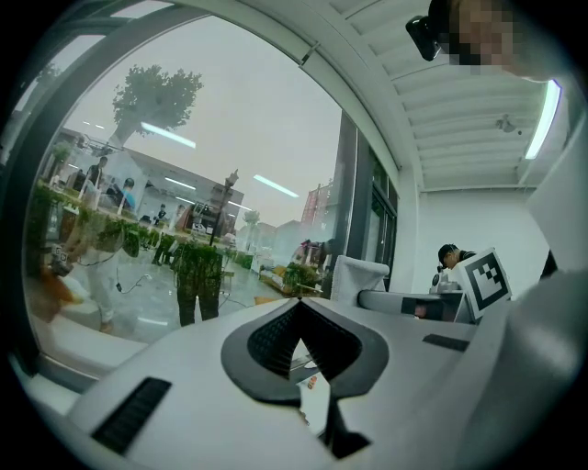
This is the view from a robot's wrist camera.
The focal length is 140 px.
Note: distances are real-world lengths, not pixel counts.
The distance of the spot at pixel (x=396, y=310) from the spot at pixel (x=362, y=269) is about 6.7 cm.
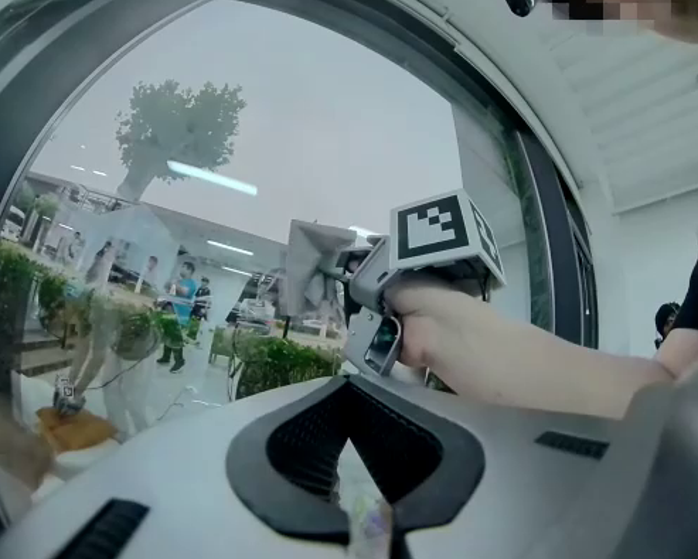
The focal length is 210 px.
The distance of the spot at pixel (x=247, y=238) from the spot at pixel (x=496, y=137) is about 155.8 cm.
